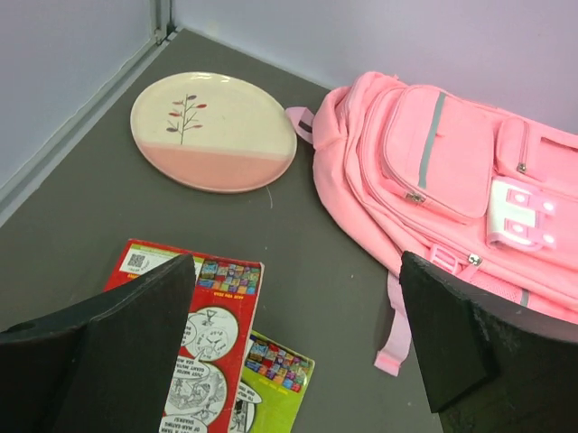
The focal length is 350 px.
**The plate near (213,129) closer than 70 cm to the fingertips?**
Yes.

